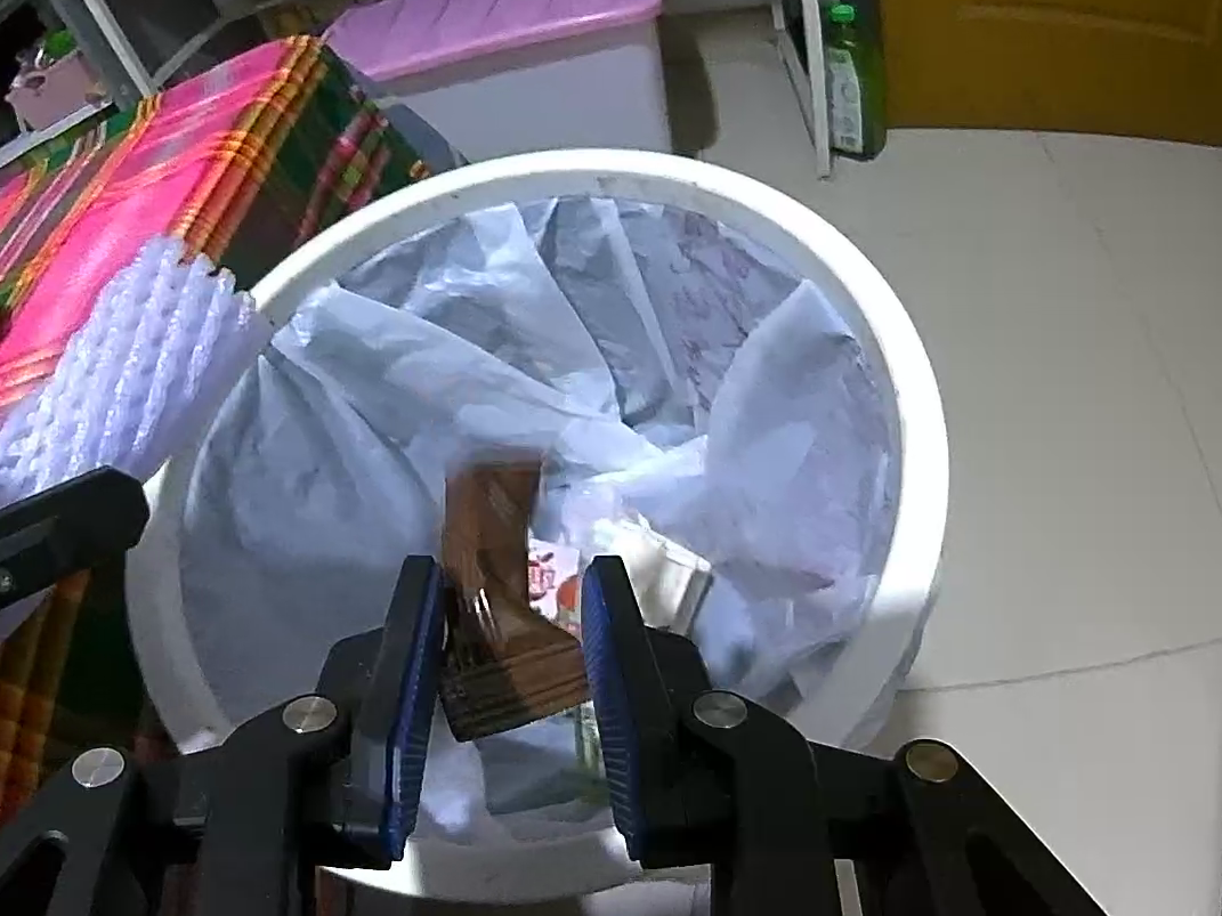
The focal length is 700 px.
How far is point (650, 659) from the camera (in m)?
0.09
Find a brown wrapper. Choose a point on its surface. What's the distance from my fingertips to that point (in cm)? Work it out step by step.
Where the fingertips would meet: at (512, 598), depth ≈ 12.9 cm
Brown wrapper: at (501, 621), depth ≈ 12.2 cm
Forward = object depth − fingertip depth = 12.2 − 12.9 = -0.7 cm
Right of the fingertips ≈ -0.2 cm
Down from the fingertips ≈ 0.2 cm
Straight-line distance = √(forward² + right² + down²) = √((-0.7)² + (-0.2)² + 0.2²) = 0.8 cm
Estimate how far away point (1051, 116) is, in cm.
81.1
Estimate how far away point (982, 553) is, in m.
0.55
